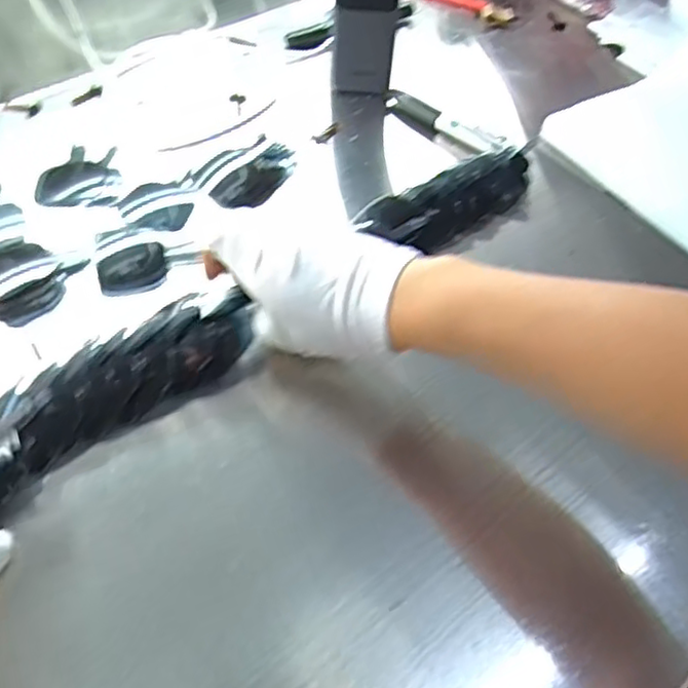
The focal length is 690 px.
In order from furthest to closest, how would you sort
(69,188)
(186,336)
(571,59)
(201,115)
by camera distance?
(571,59) > (201,115) > (69,188) > (186,336)

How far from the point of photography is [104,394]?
38.1 cm

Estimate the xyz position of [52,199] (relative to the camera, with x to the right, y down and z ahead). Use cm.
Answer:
(-20.8, -10.4, 49.4)

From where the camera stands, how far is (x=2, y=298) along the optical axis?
0.436 meters

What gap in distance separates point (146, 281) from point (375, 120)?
0.267 m

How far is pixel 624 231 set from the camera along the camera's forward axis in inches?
18.95

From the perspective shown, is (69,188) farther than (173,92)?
No

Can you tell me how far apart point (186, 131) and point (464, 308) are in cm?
33.2

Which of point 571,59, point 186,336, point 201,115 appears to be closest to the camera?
point 186,336

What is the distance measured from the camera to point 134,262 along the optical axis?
19.96 inches

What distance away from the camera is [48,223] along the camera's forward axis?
0.475 meters

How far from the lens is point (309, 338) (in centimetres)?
36.5

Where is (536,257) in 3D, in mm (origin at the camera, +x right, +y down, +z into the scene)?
(136, -62, 482)

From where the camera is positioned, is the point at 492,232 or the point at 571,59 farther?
the point at 571,59

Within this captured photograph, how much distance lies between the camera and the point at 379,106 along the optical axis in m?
0.594

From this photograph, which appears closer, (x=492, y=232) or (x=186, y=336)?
(x=186, y=336)

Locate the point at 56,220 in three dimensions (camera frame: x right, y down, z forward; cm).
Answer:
(-19.8, -8.6, 47.8)

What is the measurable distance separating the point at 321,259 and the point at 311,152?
0.216m

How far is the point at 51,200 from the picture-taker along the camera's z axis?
1.620 feet

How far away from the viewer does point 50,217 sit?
481 mm

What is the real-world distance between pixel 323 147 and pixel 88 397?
0.277 meters

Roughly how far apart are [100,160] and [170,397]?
22.6 cm

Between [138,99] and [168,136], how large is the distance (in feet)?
0.155
